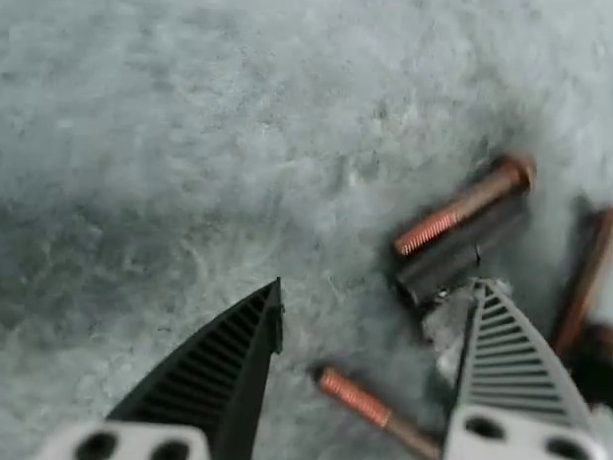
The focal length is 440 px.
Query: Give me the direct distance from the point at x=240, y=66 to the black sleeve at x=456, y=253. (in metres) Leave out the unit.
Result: 0.113
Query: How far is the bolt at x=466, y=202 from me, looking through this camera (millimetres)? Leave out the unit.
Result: 185
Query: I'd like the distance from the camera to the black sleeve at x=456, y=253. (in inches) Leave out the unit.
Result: 6.8
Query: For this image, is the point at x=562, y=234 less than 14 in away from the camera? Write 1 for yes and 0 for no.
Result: 1
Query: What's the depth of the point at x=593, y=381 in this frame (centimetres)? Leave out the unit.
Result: 18.4
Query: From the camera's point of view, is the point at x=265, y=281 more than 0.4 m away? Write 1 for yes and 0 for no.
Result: 0
